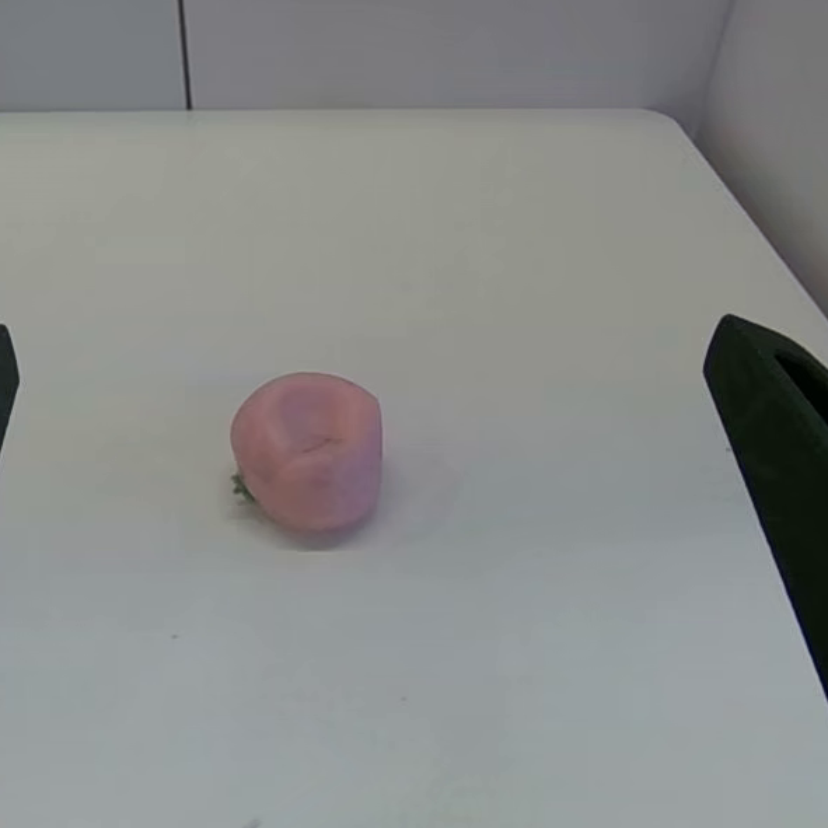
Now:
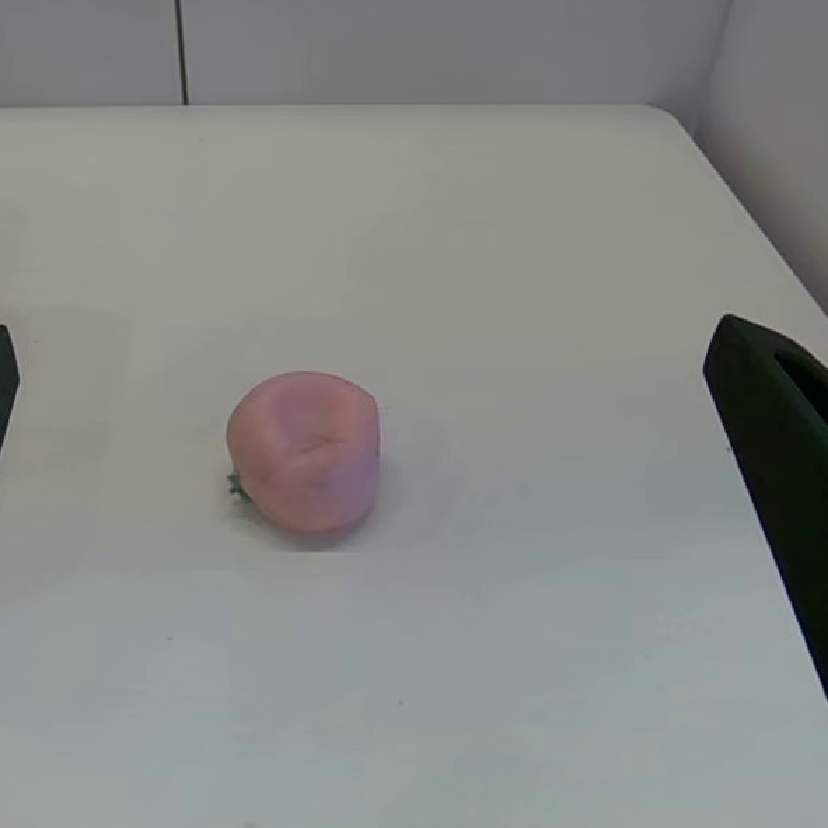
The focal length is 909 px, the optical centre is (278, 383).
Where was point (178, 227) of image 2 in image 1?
[181, 229]
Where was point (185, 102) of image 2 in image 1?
[189, 107]
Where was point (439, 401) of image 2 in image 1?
[440, 402]
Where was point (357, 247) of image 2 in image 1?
[359, 249]
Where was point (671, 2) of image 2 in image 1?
[672, 6]
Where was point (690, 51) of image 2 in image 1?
[690, 55]
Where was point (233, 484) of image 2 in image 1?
[237, 483]
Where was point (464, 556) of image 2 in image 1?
[465, 556]
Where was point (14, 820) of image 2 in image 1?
[17, 816]
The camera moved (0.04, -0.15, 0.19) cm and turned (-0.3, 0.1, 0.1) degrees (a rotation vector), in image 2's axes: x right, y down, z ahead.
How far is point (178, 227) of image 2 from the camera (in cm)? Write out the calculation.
Same point in image 1: (181, 229)
Lens distortion: small
Without the rotation = (181, 229) rotated by (0.3, -0.1, -0.1) degrees = (179, 224)
Parallax in y = 224 - 227 = -3 px, too small to triangulate
Estimated depth ≈ 56.8 cm
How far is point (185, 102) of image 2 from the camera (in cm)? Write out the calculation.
Same point in image 1: (189, 107)
Lens distortion: small
Without the rotation = (189, 107) rotated by (0.3, -0.1, -0.1) degrees = (187, 102)
Parallax in x = 187 - 185 = 2 px, too small to triangulate
Estimated depth ≈ 71.5 cm
